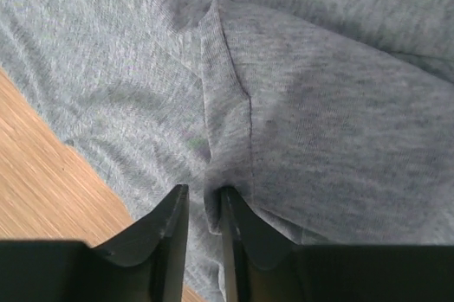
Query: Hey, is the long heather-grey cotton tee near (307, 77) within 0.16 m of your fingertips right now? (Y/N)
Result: Y
